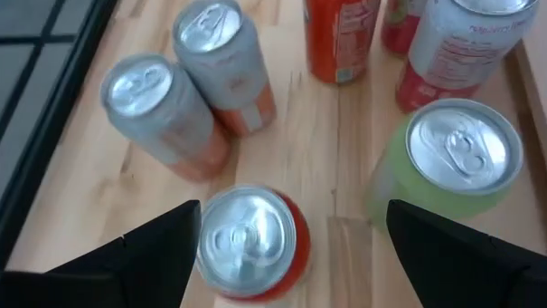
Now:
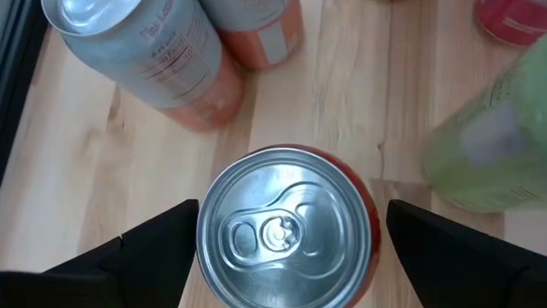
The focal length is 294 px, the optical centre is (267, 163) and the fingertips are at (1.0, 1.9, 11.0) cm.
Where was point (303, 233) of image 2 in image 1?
[256, 238]
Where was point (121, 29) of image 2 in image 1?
[150, 113]
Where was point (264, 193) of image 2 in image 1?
[234, 214]
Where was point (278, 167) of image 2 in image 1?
[243, 199]
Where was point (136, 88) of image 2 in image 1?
[154, 150]
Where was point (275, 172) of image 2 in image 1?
[242, 202]
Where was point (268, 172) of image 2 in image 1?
[237, 202]
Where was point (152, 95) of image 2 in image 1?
[164, 155]
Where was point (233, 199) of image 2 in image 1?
[216, 218]
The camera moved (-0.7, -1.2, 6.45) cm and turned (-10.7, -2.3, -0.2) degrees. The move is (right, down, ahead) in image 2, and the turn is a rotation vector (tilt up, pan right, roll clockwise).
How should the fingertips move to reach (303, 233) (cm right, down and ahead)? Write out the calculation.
Match in image 1: (256, 238)
Lens distortion: small
Corrected for the turn = (256, 238) rotated by (10.7, 2.3, 0.2) degrees = (268, 181)
Disparity in y = 181 - 233 = -52 px
Pixels from centre = 181 - 163 = 18 px
Depth = (focal length * move down - pixels from centre * move ahead) / disparity = (294 * (-1.2) - 18 * 6.45) / (-52) = (-352.8 - 116.1) / (-52) = -468.9 / (-52) = 9.0 cm
Right of the camera = (x - centre x) * depth / focal length = (303 - 267) * 9.0 / 294 = 1.1 cm
Down from the camera = (y - centre y) * depth / focal length = (233 - 163) * 9.0 / 294 = 2.1 cm
From the fingertips = (right, down, depth) - fingertips = (1.1, 2.1, 9.0) - (1.0, 1.9, 11.0) = (0.1, 0.2, -2.0) cm
Is that point where the fingertips would close? yes
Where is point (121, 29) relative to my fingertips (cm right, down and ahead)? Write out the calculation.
Match in image 1: (150, 113)
Lens distortion: small
Corrected for the turn = (150, 113) rotated by (10.7, 2.3, 0.2) degrees = (158, 55)
Disparity in x = 158 - 121 = 37 px
Pixels from centre = 158 - 267 = -109 px
Depth = (focal length * move right - pixels from centre * move ahead) / disparity = (294 * (-0.7) - (-109) * 6.45) / 37 = (-205.8 - (-703.05)) / 37 = 497.25 / 37 = 13.4 cm
Right of the camera = (x - centre x) * depth / focal length = (121 - 267) * 13.4 / 294 = -6.7 cm
Down from the camera = (y - centre y) * depth / focal length = (29 - 163) * 13.4 / 294 = -6.1 cm
From the fingertips = (right, down, depth) - fingertips = (-6.7, -6.1, 13.4) - (1.0, 1.9, 11.0) = (-7.7, -8.0, 2.4) cm
Is that point where the fingertips would close? no
